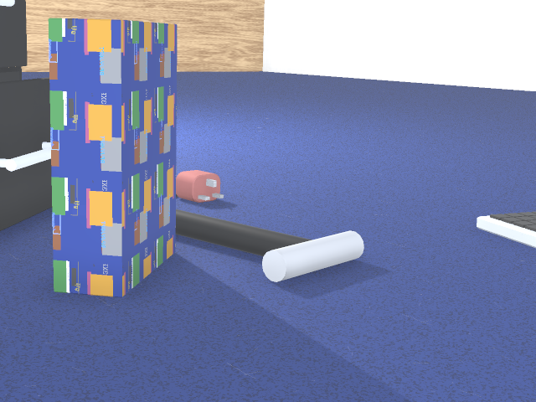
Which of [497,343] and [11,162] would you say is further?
[11,162]

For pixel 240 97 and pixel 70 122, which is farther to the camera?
pixel 240 97

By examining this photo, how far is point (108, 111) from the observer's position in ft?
2.04

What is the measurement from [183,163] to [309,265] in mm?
659

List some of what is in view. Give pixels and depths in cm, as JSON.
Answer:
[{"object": "box", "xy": [111, 152], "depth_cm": 62.8}, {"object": "plug", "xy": [198, 186], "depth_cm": 102.4}]

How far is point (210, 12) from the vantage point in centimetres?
493.1

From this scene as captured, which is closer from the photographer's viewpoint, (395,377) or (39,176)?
(395,377)

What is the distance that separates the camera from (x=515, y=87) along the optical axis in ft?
12.78

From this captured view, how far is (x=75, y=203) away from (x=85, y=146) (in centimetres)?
4.5

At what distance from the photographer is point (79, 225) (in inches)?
25.34

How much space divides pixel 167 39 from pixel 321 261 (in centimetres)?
23.2

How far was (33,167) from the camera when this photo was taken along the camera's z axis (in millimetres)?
891

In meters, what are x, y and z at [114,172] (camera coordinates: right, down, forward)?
(-0.115, -0.021, 0.631)

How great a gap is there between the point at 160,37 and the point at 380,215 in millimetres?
389

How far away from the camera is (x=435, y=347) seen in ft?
1.84

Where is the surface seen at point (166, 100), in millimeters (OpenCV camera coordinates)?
(-88, -87, 731)

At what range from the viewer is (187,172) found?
3.412 feet

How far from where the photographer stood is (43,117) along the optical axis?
0.91 m
